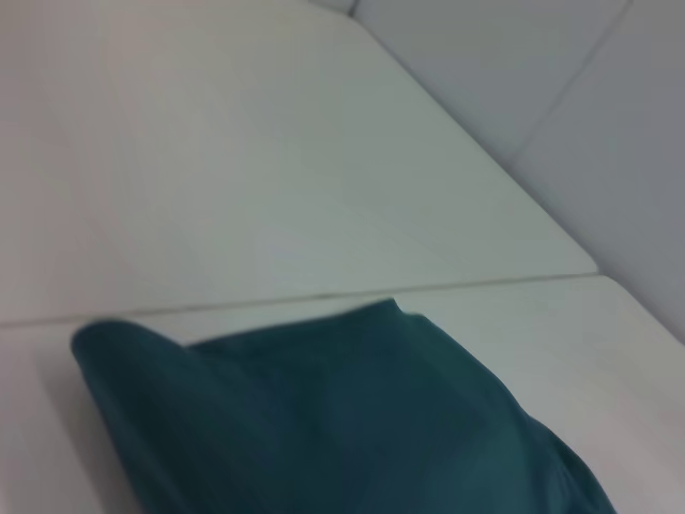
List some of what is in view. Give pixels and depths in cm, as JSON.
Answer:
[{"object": "shirt", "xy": [322, 429], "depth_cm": 36.9}]

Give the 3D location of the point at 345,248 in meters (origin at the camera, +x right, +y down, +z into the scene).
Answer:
(0.008, -0.010, 0.537)

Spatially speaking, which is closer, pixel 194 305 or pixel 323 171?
pixel 194 305

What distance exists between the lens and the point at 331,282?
49.1cm

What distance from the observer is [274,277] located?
0.46 m

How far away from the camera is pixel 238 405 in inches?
13.84

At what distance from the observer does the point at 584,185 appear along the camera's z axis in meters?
0.83

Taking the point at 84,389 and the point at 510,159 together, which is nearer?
the point at 84,389

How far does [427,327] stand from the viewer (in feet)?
1.64

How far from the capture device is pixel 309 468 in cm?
34.5

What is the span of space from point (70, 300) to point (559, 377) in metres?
0.40

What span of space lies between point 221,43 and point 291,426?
506 mm

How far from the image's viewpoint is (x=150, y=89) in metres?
0.57

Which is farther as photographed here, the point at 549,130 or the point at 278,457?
the point at 549,130

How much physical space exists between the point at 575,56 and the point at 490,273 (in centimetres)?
36.4

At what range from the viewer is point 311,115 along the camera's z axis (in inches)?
27.84

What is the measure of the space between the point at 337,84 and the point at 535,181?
0.30m

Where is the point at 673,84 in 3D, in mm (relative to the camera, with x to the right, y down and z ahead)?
(387, -203, 754)
